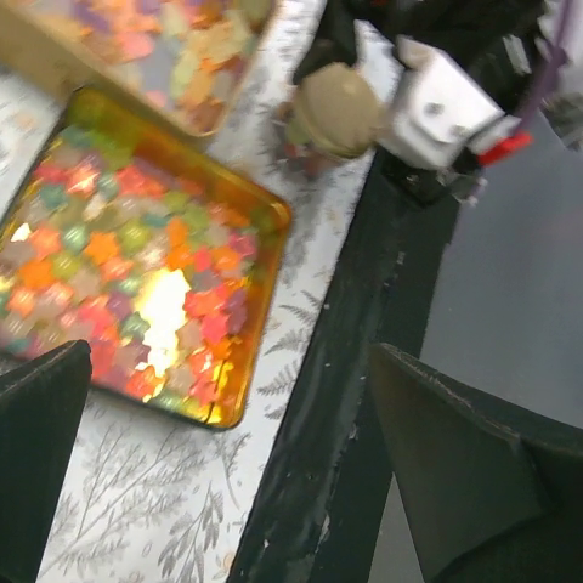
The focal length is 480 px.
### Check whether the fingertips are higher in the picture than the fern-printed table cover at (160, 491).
Yes.

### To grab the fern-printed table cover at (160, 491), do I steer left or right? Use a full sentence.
Relative to the end effector, the fern-printed table cover at (160, 491) falls on the left.

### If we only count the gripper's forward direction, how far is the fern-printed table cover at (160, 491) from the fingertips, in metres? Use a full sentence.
Along the gripper's pointing direction, the fern-printed table cover at (160, 491) lies ahead of the fingertips by 0.018 m.

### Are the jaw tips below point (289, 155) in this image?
Yes.

